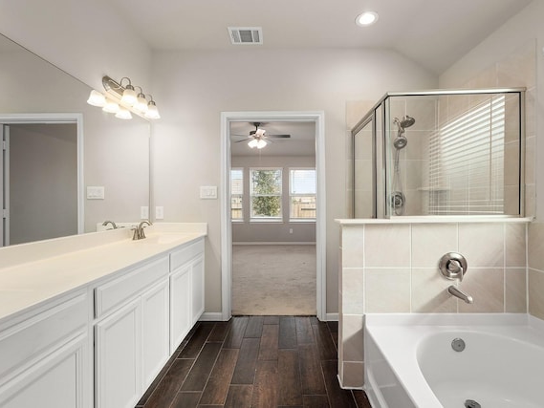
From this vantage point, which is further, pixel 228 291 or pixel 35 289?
pixel 228 291

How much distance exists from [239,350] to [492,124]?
238 cm

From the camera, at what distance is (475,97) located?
1679 mm

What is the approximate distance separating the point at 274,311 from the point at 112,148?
210cm

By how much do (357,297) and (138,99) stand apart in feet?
7.45

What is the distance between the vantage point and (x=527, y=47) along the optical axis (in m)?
1.61

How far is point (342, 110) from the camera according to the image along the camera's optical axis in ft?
8.52

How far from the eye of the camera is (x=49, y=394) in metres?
0.97

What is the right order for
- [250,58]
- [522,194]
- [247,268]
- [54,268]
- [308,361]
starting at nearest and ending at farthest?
[54,268], [522,194], [308,361], [250,58], [247,268]

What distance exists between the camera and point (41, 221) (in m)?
1.55

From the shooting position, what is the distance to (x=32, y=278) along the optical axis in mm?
1190

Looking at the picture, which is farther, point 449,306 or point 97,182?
point 97,182

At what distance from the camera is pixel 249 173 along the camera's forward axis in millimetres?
7166

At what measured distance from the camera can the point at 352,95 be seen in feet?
8.51

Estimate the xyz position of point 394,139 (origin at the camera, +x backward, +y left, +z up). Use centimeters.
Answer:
(-179, -83, 44)

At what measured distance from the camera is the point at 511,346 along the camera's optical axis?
4.56 feet

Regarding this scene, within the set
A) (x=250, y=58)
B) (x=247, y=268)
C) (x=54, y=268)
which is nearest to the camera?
(x=54, y=268)

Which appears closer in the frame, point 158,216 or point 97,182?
point 97,182

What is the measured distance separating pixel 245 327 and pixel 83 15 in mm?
2675

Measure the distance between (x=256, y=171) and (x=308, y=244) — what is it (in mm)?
2345

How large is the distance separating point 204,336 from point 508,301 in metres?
2.22

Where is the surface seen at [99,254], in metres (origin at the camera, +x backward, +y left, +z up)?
(-1.71, 1.04, -0.31)

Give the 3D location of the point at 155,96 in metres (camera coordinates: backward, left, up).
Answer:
(-2.72, 1.13, 1.06)
